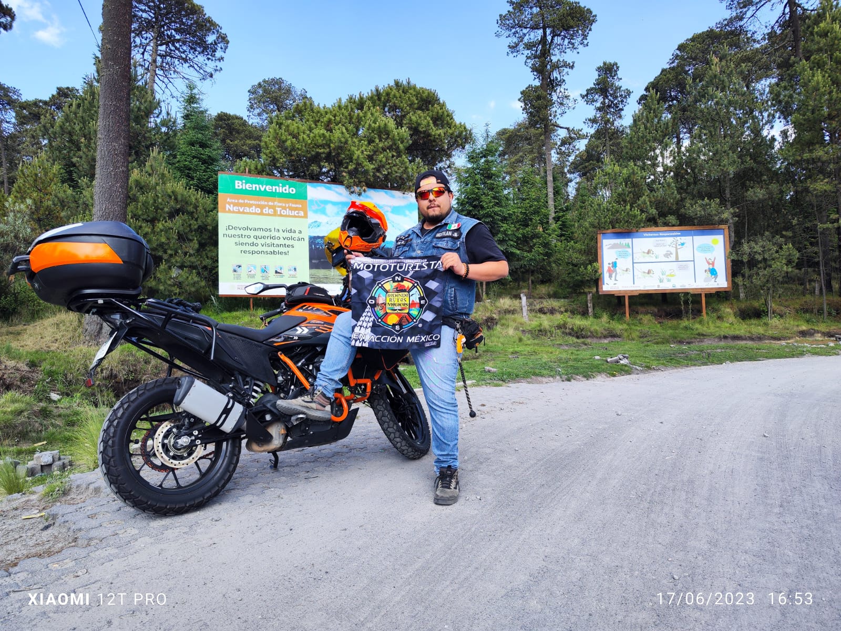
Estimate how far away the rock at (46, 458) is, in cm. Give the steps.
Edge pixels: (33, 459), (59, 456)
Physical size: about 19.7 cm
Size in pixels = sqrt((59 - 33)^2 + (459 - 456)^2) = 26 px
Focal length: about 490 px
Distance from the camera = focal length * physical size / size in pixels = 490 * 19.7 / 26 = 371.3 cm
